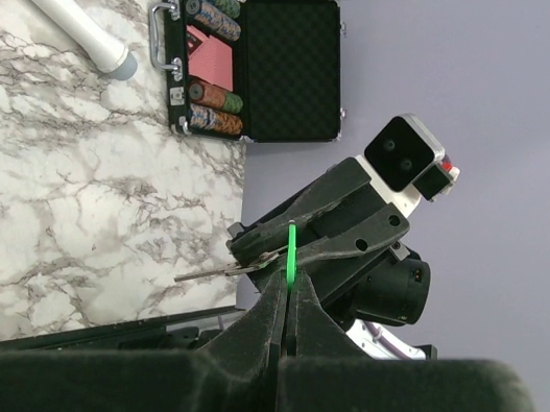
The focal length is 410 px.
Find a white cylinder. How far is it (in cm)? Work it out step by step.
Pixel: (77, 24)
Endpoints: (64, 31), (84, 11)
Span in the image = √((84 - 64)² + (31 - 11)²) = 28 px
Physical span ≈ 3.4 cm
Distance = focal length · physical span / span in the image = 410 · 3.4 / 28 = 49.8 cm
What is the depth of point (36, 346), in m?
0.479
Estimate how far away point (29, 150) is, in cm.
46.5
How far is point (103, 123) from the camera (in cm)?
56.4
